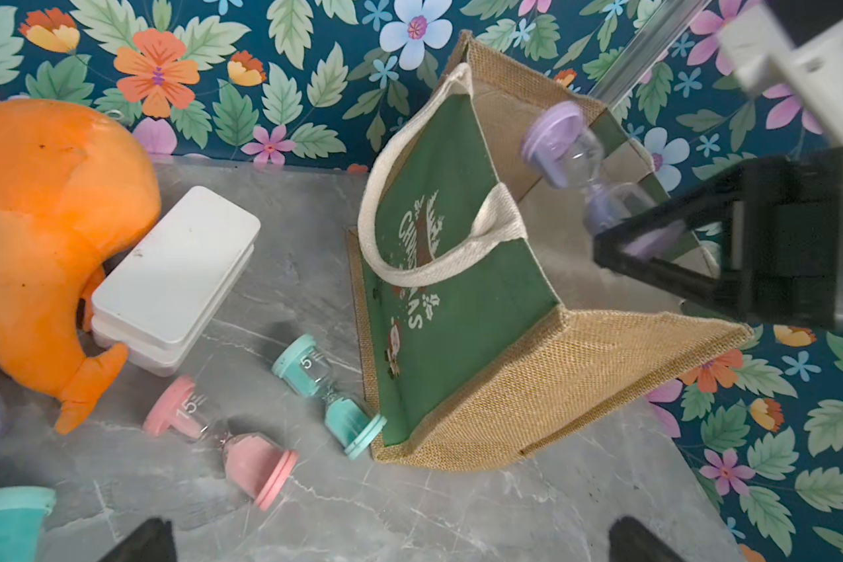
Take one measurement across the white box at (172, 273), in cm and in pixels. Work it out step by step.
Physical span ≈ 13.7 cm
Opposite edges: (126, 344), (223, 197)
Span in the image = √((223 − 126)² + (344 − 197)²) = 176 px
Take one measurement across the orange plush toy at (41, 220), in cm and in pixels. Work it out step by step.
Physical span ≈ 17.9 cm
Opposite edges: (7, 372), (68, 103)
Span in the image = √((68 − 7)² + (372 − 103)²) = 276 px
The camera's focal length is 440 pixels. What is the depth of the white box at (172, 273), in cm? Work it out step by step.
Distance = focal length × physical span / span in the image = 440 × 13.7 / 176 = 34.2 cm
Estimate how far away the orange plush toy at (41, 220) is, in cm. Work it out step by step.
Distance = focal length × physical span / span in the image = 440 × 17.9 / 276 = 28.5 cm
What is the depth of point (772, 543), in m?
0.578
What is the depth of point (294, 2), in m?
0.407
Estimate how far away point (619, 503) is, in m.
0.495
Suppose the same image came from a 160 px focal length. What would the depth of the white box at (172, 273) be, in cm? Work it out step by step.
Distance = focal length × physical span / span in the image = 160 × 13.7 / 176 = 12.5 cm
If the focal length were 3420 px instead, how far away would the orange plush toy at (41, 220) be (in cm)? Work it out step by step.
Distance = focal length × physical span / span in the image = 3420 × 17.9 / 276 = 221.8 cm
